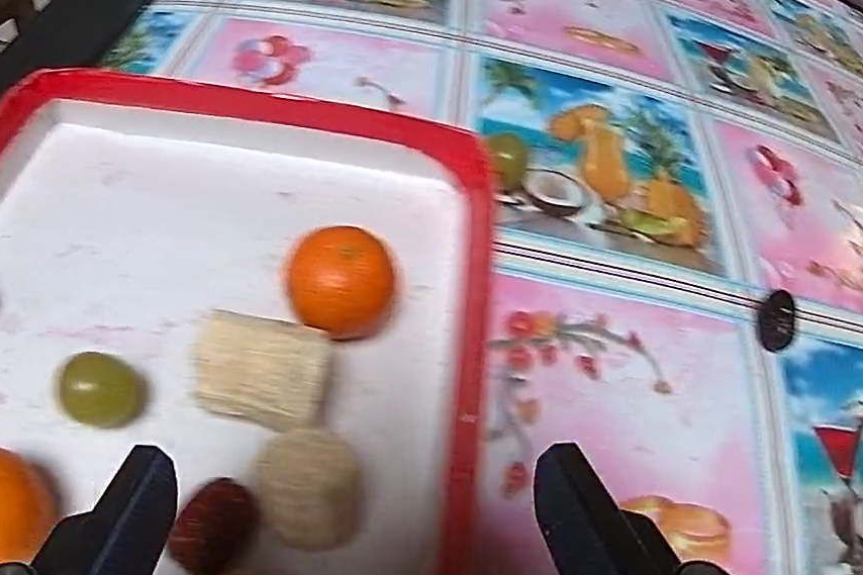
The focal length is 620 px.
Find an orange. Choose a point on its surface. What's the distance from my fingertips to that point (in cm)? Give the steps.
Where the fingertips would meet: at (353, 452), depth ≈ 13.1 cm
Orange: at (337, 273), depth ≈ 19.0 cm
Ahead = object depth - fingertip depth = 19.0 - 13.1 = 5.9 cm
Right of the fingertips ≈ -0.5 cm
Down from the fingertips ≈ -4.0 cm
Total distance = √(ahead² + right² + down²) = √(5.9² + (-0.5)² + (-4.0)²) = 7.1 cm
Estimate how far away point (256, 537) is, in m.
0.169
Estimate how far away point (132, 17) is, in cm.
32.8
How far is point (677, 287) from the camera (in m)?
0.243
